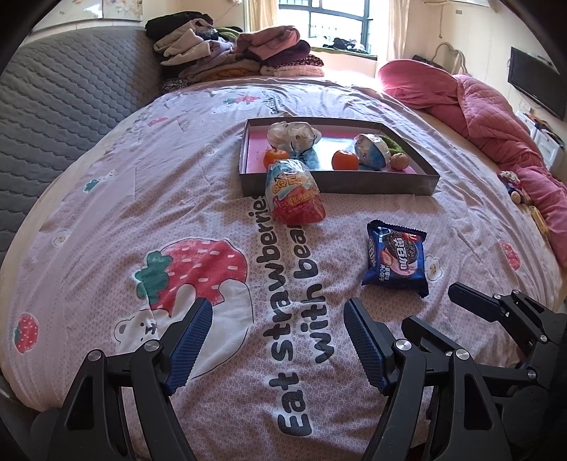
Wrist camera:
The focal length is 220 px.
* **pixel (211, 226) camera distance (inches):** 9.3
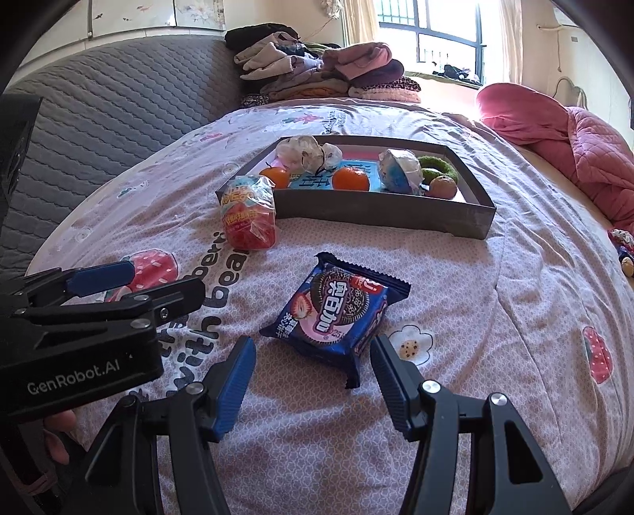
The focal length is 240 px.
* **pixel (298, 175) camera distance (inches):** 12.7
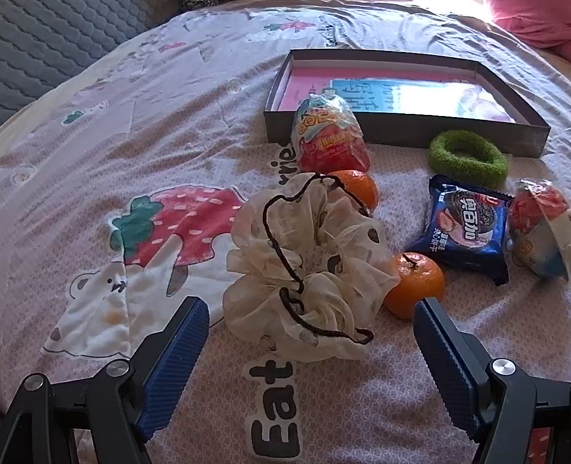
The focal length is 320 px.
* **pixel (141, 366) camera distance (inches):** 3.1
